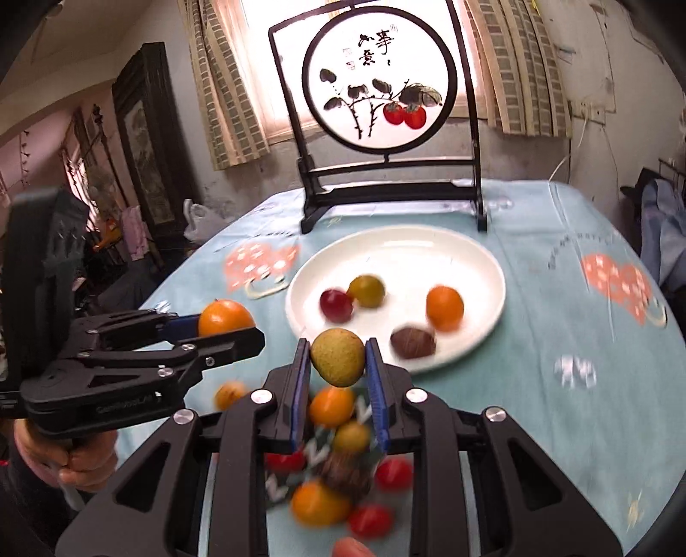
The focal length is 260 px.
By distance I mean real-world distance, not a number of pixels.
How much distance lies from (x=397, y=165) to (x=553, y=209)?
12.81 inches

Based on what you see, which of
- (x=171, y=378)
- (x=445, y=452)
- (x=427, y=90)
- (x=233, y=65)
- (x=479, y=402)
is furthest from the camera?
(x=233, y=65)

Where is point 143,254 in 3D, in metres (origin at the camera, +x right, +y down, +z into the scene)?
(-1.470, -0.190, 1.569)

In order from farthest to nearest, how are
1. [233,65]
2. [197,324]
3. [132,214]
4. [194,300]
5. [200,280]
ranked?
[132,214], [233,65], [200,280], [194,300], [197,324]

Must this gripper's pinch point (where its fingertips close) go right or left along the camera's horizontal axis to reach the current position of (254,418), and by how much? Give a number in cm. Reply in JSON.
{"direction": "left", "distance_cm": 2.6}

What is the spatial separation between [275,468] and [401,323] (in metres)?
0.19

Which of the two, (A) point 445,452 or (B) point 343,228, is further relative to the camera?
(B) point 343,228

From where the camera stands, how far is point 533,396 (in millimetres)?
165

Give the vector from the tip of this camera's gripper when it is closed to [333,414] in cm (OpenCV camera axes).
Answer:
(-0.6, 7.0, 6.0)

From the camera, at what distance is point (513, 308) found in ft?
0.81

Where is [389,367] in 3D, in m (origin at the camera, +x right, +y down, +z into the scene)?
(0.020, 0.035, 0.100)

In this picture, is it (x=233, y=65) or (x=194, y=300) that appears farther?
(x=233, y=65)

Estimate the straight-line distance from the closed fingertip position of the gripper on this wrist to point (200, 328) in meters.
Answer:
0.09

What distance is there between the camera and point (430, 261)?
349 mm

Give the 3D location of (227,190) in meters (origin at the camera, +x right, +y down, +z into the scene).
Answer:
(-0.673, -0.534, 1.416)

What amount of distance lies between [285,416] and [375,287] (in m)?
0.22

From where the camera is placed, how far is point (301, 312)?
299 mm

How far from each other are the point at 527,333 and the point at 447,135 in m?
0.93

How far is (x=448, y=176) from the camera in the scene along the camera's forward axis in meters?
0.96

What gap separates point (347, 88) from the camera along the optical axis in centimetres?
39.3

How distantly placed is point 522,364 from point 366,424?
0.15 m

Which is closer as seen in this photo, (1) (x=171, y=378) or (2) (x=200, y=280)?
(1) (x=171, y=378)

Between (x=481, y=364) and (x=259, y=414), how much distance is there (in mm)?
214

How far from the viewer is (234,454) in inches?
2.07

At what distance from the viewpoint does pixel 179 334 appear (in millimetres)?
151

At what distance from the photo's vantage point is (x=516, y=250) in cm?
32.0

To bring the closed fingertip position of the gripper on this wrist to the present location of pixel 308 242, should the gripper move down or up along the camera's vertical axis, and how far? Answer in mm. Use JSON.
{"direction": "up", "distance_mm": 102}
